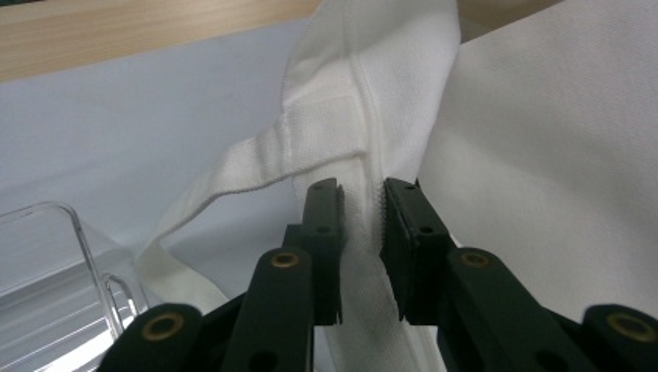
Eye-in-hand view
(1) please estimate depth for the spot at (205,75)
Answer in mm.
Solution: It's 275 millimetres away.
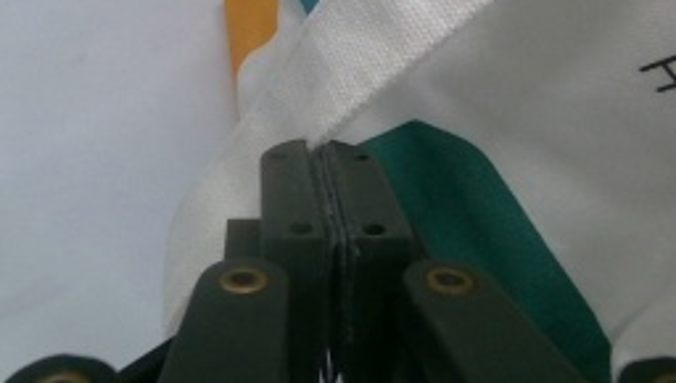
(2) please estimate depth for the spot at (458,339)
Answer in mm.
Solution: It's 65 millimetres away.
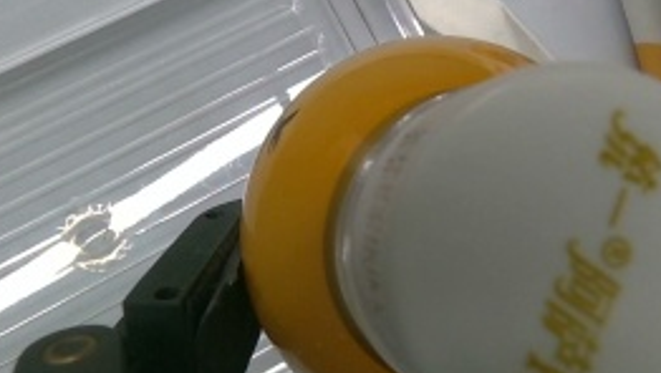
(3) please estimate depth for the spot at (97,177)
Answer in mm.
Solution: It's 227 millimetres away.
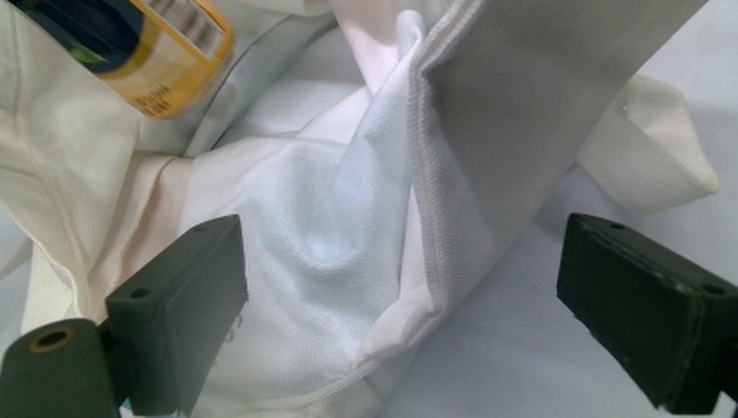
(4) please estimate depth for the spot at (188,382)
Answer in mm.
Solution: It's 67 millimetres away.
